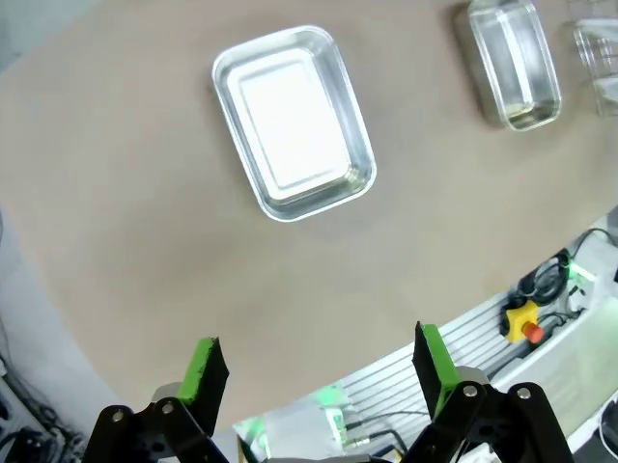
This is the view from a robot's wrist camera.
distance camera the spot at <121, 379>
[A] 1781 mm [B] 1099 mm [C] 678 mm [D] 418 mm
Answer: D
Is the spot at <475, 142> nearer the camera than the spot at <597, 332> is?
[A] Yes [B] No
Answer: A
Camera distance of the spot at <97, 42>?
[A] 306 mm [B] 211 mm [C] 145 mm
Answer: A
